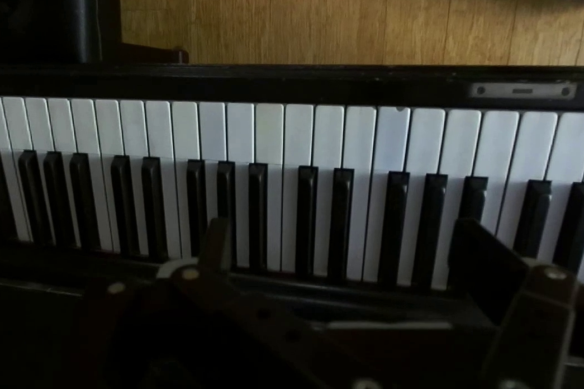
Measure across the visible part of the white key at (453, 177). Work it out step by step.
Physical size ≈ 14.2 cm
Opposite edges: (435, 288), (465, 110)
Apparent size = √((465 - 435)² + (288 - 110)²) = 181 px
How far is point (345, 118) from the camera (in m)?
0.31
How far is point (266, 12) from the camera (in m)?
1.00
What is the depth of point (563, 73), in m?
0.30
